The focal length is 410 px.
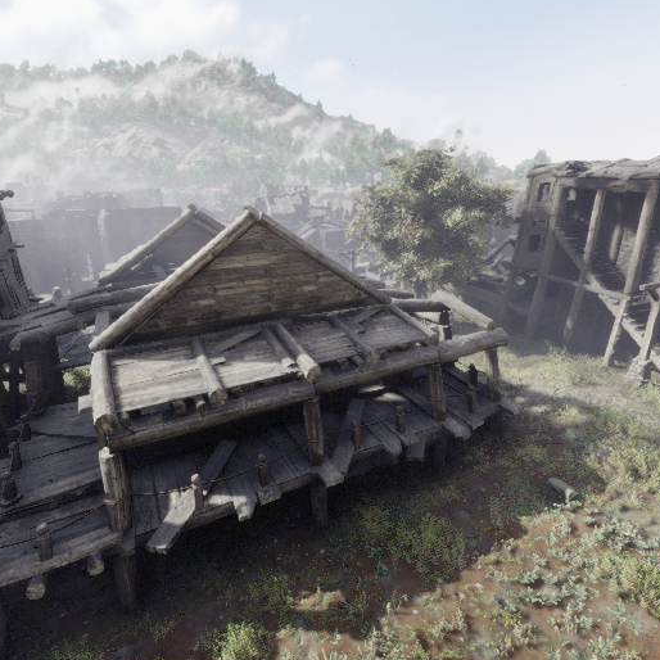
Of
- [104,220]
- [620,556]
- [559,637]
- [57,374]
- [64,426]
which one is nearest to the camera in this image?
[559,637]

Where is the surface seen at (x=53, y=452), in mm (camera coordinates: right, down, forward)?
(-7651, 3383, 11402)

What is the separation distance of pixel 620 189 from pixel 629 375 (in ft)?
28.3

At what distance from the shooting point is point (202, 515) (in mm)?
9260

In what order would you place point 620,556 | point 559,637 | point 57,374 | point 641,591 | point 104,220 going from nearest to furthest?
point 559,637 → point 641,591 → point 620,556 → point 57,374 → point 104,220

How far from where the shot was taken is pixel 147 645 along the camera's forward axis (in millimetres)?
8338

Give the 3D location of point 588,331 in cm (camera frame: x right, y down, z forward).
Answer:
(1489, 10, 2371)

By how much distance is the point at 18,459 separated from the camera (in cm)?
1073

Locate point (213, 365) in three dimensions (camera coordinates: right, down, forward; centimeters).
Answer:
(-280, 84, 991)

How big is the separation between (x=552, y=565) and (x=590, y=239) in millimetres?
17271

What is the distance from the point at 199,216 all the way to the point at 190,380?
38.5 ft

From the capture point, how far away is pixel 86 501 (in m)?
9.76

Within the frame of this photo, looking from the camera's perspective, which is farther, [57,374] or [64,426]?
[57,374]

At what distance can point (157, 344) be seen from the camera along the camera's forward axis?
33.9 feet

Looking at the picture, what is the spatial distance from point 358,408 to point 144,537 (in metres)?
6.60

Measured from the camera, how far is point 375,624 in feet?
26.8

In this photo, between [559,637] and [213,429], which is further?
[213,429]

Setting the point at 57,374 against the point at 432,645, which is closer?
the point at 432,645

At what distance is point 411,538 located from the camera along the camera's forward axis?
33.7 ft

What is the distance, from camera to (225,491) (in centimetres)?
982

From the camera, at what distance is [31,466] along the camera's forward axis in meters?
10.9

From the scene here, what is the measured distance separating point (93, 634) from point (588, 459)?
1285 cm

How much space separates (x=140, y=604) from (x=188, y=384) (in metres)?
4.95
